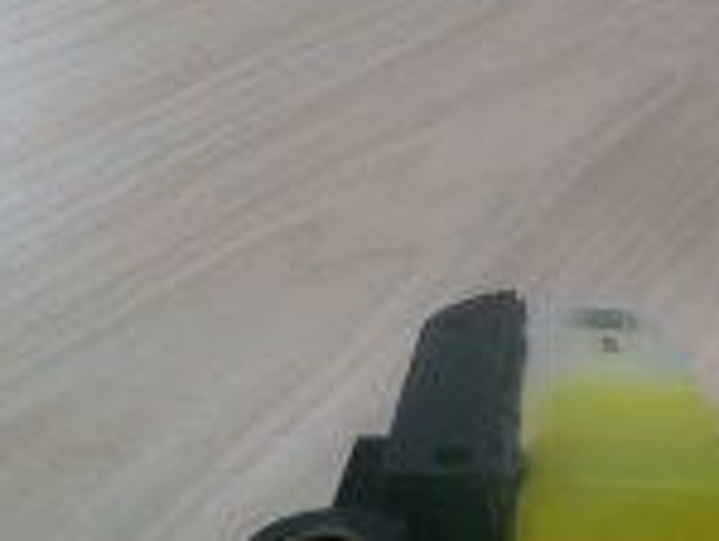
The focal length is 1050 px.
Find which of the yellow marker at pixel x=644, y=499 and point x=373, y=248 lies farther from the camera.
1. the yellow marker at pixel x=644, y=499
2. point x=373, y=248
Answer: 2
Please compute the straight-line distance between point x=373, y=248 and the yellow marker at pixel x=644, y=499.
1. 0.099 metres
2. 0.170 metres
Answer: 2
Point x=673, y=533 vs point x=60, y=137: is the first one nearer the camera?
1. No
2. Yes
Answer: 2
